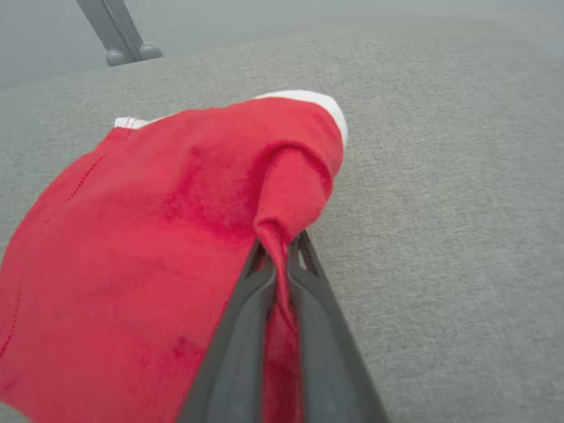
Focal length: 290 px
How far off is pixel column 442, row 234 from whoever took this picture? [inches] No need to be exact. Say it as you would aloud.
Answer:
Seven inches
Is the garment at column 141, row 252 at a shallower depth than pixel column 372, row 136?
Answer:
Yes
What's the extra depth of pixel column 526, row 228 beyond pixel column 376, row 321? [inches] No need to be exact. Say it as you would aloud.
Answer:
One inch
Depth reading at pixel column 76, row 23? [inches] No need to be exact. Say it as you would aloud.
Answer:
Nineteen inches
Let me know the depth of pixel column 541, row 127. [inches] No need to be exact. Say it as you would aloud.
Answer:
Eight inches
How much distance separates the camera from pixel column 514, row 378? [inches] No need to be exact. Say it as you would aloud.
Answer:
Five inches
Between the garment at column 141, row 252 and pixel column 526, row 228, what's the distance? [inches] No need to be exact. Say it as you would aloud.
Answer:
Eight inches
